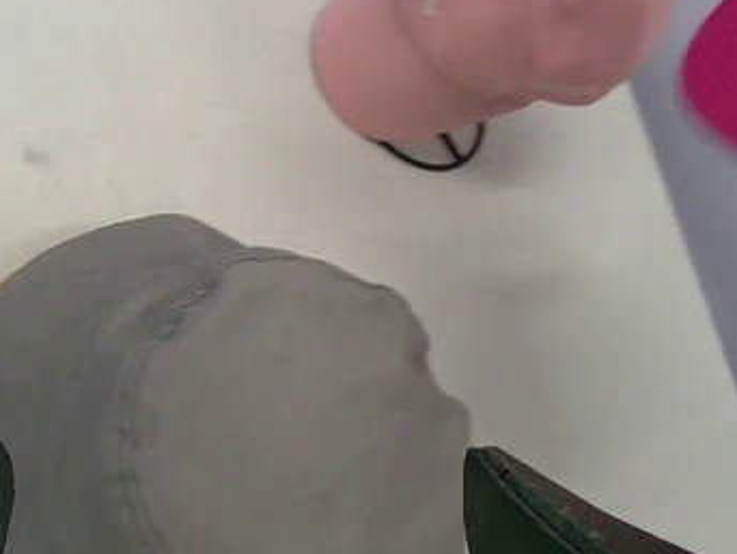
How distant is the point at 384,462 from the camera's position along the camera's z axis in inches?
11.83

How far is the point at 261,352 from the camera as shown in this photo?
0.29 meters

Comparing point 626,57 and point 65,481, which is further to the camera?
point 626,57

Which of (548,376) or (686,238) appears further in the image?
(686,238)

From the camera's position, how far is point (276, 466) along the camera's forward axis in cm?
27.7

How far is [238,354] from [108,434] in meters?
0.05

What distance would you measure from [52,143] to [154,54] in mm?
111

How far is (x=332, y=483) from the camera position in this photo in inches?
11.23

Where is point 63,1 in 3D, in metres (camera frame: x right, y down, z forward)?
(-0.207, -0.187, 0.574)

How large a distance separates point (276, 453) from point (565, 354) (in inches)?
19.01

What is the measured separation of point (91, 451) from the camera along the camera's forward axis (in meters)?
0.27

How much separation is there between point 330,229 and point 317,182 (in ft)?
0.13

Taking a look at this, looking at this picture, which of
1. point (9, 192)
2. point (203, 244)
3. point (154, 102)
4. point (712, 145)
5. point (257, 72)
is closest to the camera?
point (203, 244)

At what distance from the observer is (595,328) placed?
75.4 centimetres

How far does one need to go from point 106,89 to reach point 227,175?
0.10m

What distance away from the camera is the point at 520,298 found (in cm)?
71.6

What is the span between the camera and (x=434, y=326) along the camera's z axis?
65.2cm

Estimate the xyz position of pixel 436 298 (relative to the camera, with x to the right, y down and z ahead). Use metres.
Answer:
(0.051, 0.018, 0.664)

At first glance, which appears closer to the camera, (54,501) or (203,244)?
(54,501)

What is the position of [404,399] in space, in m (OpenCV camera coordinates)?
(0.013, 0.046, 0.316)

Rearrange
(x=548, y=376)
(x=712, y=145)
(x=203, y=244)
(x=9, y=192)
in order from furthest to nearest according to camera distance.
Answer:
(x=712, y=145), (x=548, y=376), (x=9, y=192), (x=203, y=244)

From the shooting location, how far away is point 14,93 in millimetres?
527

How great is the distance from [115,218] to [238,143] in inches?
4.64
